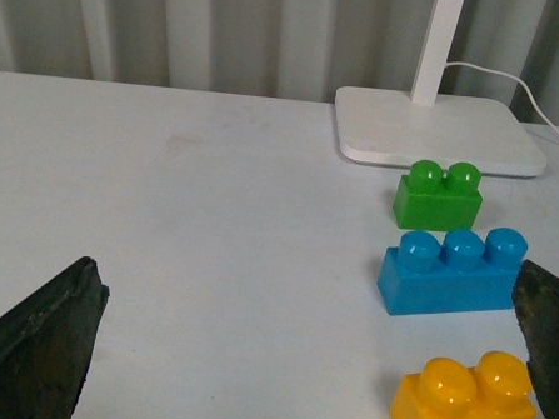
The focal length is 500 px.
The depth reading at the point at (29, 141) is 51 cm.
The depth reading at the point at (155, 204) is 44 cm.
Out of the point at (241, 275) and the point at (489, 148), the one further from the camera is the point at (489, 148).
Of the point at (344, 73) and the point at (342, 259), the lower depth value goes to the point at (342, 259).
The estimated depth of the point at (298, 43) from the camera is 63 cm.
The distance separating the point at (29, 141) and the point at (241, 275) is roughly 29 cm.
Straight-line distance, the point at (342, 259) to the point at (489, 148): 24 cm.
